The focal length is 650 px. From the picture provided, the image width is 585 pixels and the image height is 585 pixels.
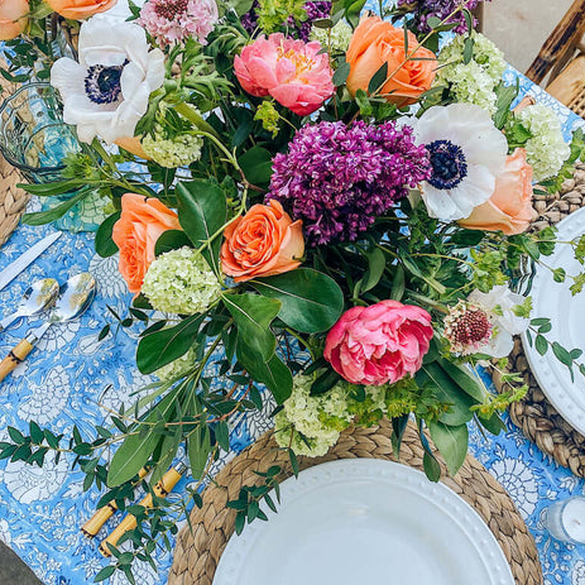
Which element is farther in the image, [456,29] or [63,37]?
[63,37]

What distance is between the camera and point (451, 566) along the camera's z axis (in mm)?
744

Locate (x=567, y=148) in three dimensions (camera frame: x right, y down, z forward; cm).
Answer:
(24, -13, 56)

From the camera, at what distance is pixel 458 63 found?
53 cm

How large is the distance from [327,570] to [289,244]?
468 mm

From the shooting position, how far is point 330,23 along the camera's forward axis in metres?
0.50

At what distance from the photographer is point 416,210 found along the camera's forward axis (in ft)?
1.74

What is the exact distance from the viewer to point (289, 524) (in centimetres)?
75

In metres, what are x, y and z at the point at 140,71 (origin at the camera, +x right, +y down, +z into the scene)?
(-0.11, -0.16, 0.46)

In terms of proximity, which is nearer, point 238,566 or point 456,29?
point 456,29

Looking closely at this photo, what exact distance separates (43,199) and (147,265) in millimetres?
491

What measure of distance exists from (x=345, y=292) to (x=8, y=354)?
19.5 inches

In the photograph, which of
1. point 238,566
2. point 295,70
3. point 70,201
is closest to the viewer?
point 295,70

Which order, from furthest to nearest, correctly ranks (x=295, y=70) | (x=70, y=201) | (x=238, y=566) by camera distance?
(x=238, y=566)
(x=70, y=201)
(x=295, y=70)

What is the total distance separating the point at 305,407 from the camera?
1.86ft

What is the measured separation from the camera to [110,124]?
470 millimetres

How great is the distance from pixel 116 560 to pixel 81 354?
0.26 metres

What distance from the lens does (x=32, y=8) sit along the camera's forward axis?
631 millimetres

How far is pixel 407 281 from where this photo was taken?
0.56m

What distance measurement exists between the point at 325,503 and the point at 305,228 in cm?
40

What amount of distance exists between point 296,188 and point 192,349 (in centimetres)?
25

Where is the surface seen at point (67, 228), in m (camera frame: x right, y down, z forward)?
(-0.29, -0.08, 0.83)

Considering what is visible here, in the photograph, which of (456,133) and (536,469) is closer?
(456,133)
